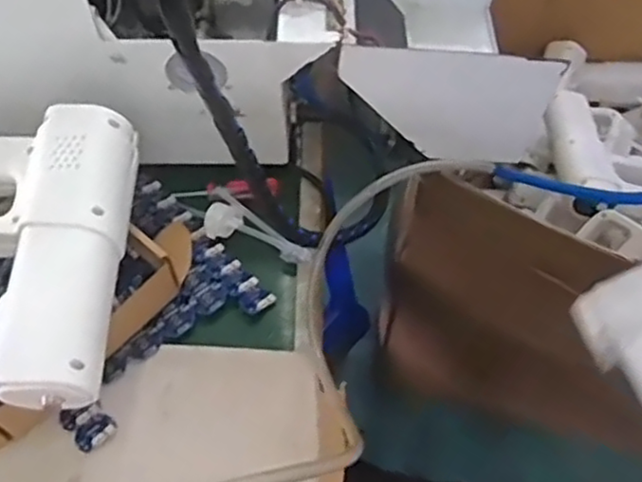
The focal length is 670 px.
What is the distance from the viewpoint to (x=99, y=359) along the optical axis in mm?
427

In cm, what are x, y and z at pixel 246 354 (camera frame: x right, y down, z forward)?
(-5.7, 8.7, 51.3)

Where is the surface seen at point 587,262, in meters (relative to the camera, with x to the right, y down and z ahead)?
(0.275, 0.022, 0.689)

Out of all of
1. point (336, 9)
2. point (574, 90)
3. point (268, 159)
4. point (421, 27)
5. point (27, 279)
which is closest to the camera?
point (27, 279)

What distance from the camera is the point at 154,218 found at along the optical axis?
0.577 meters

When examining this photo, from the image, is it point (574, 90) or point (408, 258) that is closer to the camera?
point (408, 258)

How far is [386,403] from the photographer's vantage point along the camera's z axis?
3.965 feet

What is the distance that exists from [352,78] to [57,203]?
9.35 inches

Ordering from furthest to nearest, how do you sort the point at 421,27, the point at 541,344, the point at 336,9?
1. the point at 541,344
2. the point at 421,27
3. the point at 336,9

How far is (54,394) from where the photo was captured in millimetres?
406

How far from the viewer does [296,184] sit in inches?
24.24

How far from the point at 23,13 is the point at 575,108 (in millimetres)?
772

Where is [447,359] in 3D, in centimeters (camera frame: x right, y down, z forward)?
(19.7, 18.5, 104.5)

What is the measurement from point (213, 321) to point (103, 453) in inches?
4.91

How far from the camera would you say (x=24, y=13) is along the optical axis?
1.585ft

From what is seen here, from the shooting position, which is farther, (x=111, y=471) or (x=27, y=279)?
(x=111, y=471)

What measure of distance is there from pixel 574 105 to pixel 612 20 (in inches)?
7.77

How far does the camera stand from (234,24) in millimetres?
561

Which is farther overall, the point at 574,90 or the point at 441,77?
the point at 574,90

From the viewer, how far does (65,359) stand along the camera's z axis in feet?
1.325

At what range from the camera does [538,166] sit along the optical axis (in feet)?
3.428

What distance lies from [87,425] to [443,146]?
36.6cm

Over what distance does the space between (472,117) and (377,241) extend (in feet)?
2.594
